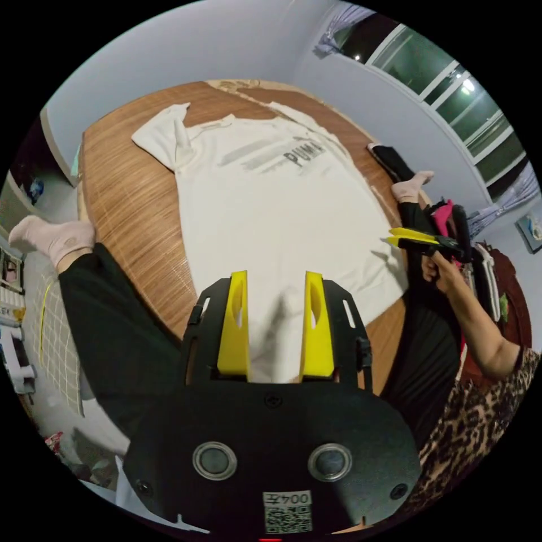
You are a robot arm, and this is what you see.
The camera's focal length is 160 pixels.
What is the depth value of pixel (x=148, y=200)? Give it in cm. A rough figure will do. That's 28 cm.
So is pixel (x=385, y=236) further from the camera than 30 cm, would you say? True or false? true
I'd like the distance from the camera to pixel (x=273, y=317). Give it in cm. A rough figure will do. About 31 cm from the camera.
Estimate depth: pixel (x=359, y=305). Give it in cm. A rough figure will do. Depth: 38 cm.
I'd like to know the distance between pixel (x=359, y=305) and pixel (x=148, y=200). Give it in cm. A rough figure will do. Best guess: 60 cm.
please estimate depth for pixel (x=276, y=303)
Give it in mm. About 319 mm from the camera.
